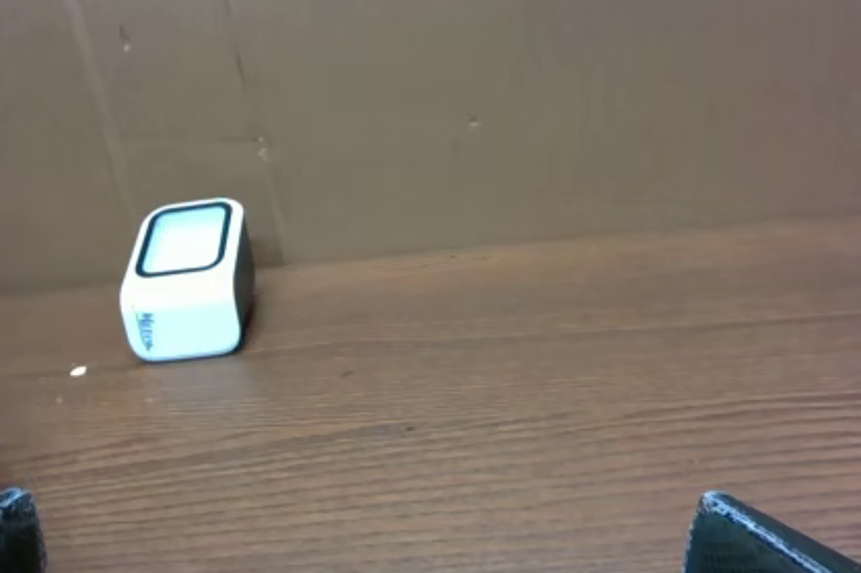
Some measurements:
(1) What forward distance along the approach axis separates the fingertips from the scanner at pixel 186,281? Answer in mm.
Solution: 387 millimeters
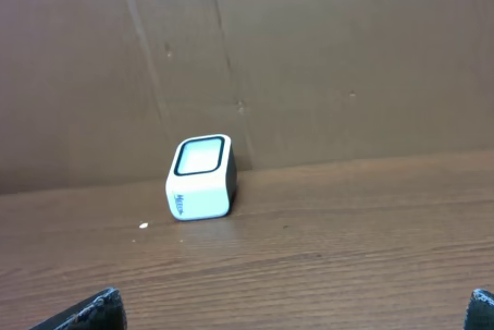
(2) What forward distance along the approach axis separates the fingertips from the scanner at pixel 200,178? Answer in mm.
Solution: 388 millimeters
